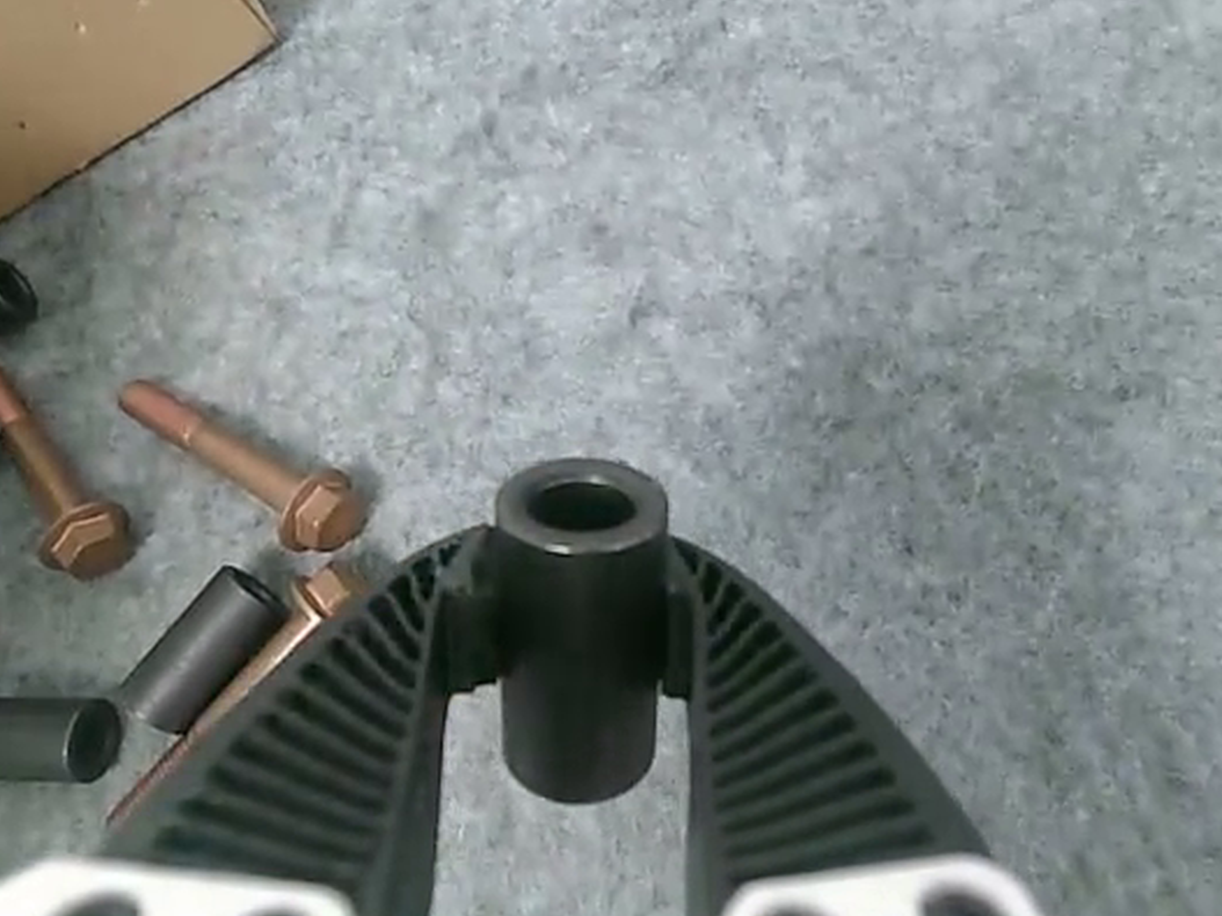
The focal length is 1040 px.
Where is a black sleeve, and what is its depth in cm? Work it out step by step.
Location: (576, 701)
Edges: (571, 460), (571, 803)
Apparent size = 803 − 460 = 343 px
True size ≈ 4.3 cm
Distance from the camera = focal length × true size ÷ apparent size = 1040 × 4.3 ÷ 343 = 13.0 cm
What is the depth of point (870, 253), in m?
0.251
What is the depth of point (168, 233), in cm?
28.9
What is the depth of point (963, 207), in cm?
25.1
